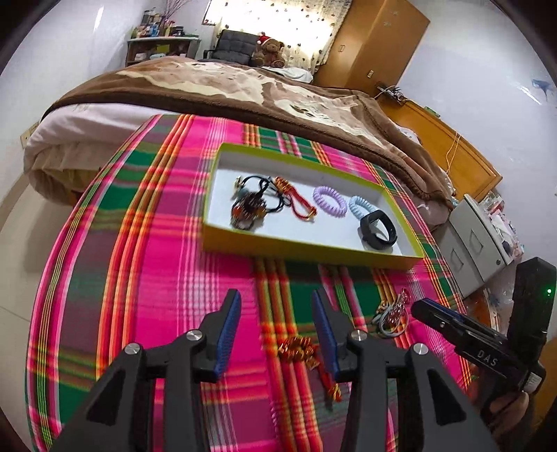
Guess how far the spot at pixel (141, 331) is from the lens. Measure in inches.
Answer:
4.7 in
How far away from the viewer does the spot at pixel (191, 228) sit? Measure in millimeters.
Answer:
191 mm
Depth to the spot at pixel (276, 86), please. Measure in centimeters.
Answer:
108.8 cm
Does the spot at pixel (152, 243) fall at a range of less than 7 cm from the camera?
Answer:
no
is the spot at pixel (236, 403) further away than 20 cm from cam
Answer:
no
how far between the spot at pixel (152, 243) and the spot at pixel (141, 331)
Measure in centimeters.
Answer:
7.7 cm
